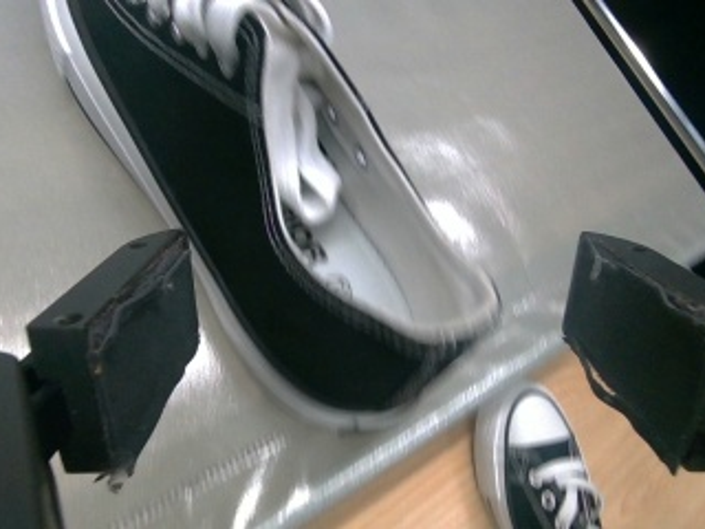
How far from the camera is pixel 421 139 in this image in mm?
491

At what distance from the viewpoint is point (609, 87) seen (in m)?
0.62

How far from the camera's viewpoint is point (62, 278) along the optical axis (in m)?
0.34

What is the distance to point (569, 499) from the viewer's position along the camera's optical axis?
1.122ft

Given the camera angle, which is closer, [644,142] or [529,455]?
[529,455]

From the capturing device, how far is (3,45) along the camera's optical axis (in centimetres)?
38.3

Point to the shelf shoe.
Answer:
(250, 208)

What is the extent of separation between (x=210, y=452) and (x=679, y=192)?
614 mm

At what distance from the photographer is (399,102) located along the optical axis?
0.50 m

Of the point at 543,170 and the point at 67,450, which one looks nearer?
the point at 67,450

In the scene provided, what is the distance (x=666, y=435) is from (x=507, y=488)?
0.32 meters

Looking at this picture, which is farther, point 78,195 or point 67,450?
point 78,195

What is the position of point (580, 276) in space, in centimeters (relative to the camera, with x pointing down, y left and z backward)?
(0.2, -4.5, -9.3)

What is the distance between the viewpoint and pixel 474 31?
0.57 metres

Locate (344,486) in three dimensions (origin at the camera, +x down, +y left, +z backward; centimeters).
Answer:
(16.3, 0.6, -35.1)

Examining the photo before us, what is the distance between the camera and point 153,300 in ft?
0.27

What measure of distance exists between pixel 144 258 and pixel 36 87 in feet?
1.29

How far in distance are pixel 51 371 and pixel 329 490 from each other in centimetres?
31.6
